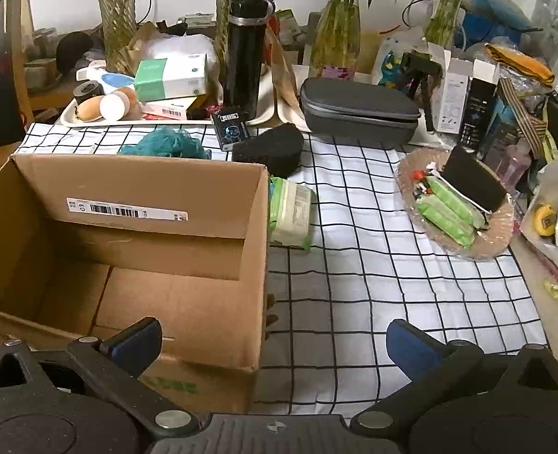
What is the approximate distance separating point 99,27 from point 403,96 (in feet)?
3.485

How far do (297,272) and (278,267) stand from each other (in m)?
0.023

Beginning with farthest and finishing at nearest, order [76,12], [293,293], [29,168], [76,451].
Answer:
[76,12] > [293,293] > [29,168] > [76,451]

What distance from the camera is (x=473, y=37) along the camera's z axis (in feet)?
2.933

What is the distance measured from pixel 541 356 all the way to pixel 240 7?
55.7 centimetres

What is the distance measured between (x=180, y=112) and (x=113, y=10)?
0.303 m

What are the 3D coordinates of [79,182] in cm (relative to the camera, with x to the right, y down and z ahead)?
(-18.6, -4.3, 28.2)

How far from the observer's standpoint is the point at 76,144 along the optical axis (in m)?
0.536

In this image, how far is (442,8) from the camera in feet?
1.960

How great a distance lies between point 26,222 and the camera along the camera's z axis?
0.289 metres

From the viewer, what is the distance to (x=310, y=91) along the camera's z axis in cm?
57.4

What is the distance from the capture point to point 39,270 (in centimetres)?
31.8

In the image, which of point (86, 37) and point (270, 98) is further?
point (86, 37)

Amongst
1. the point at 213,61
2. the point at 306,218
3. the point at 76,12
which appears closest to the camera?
the point at 306,218

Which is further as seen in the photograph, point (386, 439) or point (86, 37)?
point (86, 37)

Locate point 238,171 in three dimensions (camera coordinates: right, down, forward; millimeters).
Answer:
(-32, -45, 272)

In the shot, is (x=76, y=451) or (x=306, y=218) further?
(x=306, y=218)

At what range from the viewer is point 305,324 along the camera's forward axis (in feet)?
1.186

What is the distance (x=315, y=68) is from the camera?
27.61 inches

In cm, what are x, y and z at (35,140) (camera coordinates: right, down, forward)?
(-47.3, -17.4, 53.4)

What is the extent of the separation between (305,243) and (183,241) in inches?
6.23

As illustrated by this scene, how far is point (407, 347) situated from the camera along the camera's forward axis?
109 mm

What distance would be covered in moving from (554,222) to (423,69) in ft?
1.283
